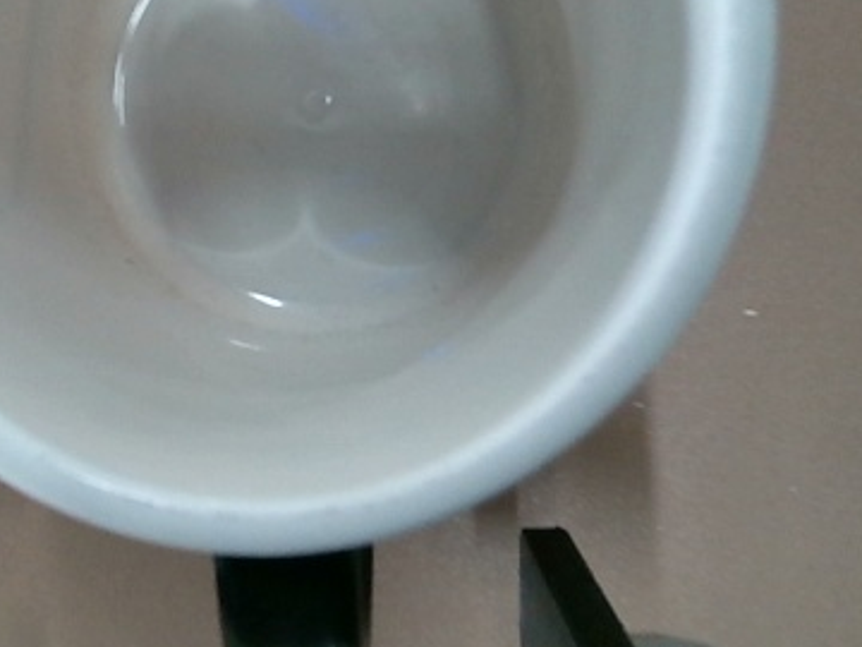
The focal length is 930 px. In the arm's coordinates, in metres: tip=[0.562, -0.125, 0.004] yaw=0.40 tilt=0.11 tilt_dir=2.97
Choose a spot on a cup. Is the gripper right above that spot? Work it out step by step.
Cup: at (266, 10)
Going straight down, the gripper lands at: (260, 520)
Gap right in the image ~ 0.003 m
Gap up in the image ~ 0.095 m
Image right, in the arm's axes = (cos(yaw), sin(yaw)) = (cos(0.40), sin(0.40)) = (0.921, 0.389)
Image up, in the arm's axes = (-sin(yaw), cos(yaw)) = (-0.389, 0.921)
Move = gap right * image right + gap up * image up = 0.003 * (0.921, 0.389) + 0.095 * (-0.389, 0.921) = (-0.034, 0.089) m
Target = tip + move = (0.562, -0.125) + (-0.034, 0.089) = (0.528, -0.036) m
Distance to move = sqrt((-0.034)**2 + 0.089**2) = 0.095 m
Lined up (within 0.02 m)? 0.095 >= 0.02, so no
